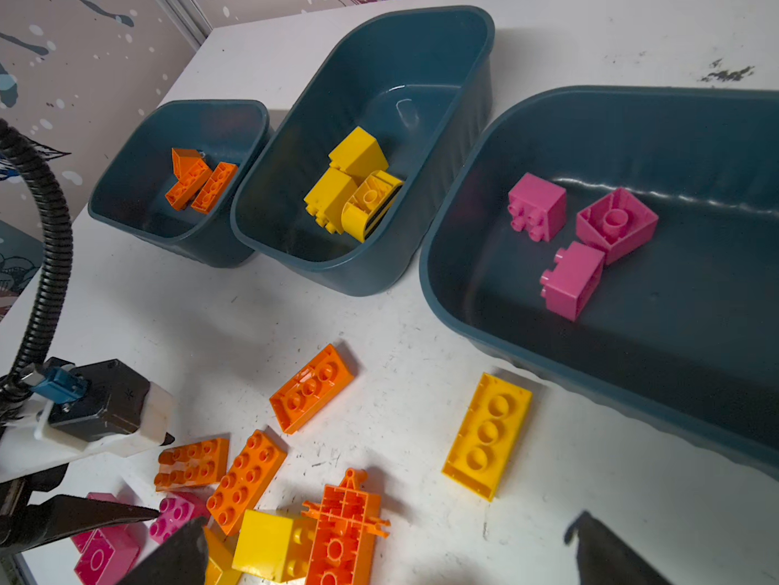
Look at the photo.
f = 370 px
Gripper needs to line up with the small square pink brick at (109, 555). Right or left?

left

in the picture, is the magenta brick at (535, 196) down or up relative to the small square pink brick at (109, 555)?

up

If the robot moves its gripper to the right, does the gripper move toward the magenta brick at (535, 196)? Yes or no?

yes

